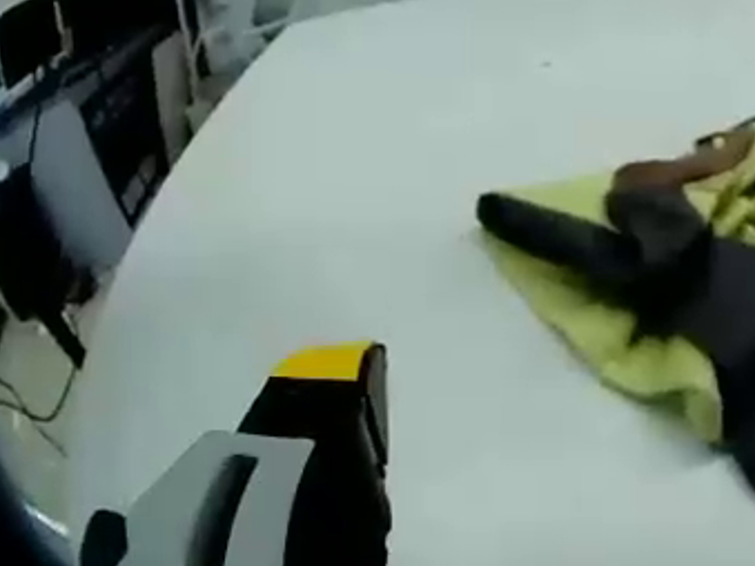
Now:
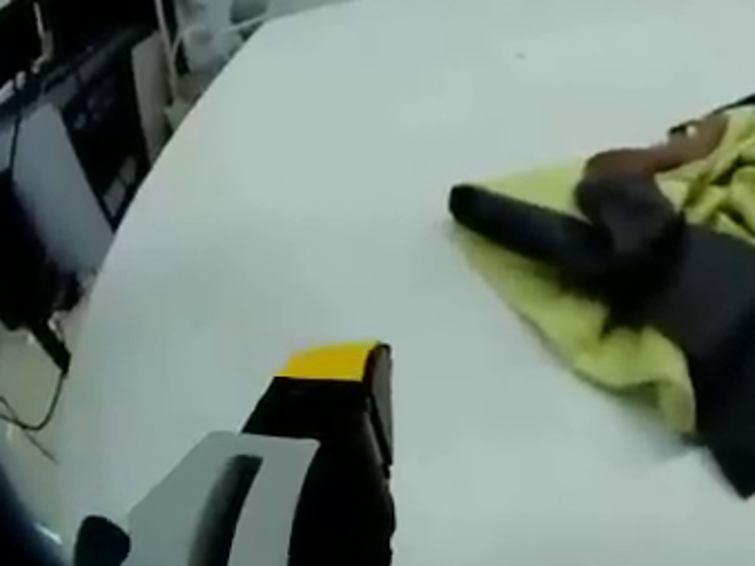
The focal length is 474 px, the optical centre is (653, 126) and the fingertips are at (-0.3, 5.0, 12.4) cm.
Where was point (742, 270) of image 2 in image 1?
out of view
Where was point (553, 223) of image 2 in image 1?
[582, 232]
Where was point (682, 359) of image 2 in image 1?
[710, 369]
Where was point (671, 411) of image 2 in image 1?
[698, 419]
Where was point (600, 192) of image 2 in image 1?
[628, 203]
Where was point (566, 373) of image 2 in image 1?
[593, 381]
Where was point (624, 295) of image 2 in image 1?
[652, 305]
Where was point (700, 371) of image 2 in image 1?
[728, 380]
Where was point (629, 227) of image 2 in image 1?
[657, 237]
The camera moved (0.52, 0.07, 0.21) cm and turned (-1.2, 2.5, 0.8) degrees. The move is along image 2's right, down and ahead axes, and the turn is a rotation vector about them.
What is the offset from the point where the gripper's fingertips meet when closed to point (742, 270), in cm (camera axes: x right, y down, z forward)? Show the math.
Same point in image 1: out of view, so can't triangulate
Depth ~ 21.8 cm
Right of the camera ~ 4.3 cm
Down from the camera ~ 7.0 cm
Offset = (right, down, depth) - fingertips = (4.3, 7.0, 21.8) - (-0.3, 5.0, 12.4) = (4.6, 2.0, 9.4) cm
Between the fingers? no
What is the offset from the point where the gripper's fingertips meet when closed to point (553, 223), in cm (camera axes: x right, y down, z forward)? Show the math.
Same point in image 1: (582, 232)
Lens distortion: too large to triangulate
Depth ~ 24.1 cm
Right of the camera ~ -5.3 cm
Down from the camera ~ 5.1 cm
Offset = (right, down, depth) - fingertips = (-5.3, 5.1, 24.1) - (-0.3, 5.0, 12.4) = (-5.0, 0.1, 11.7) cm
Between the fingers? no
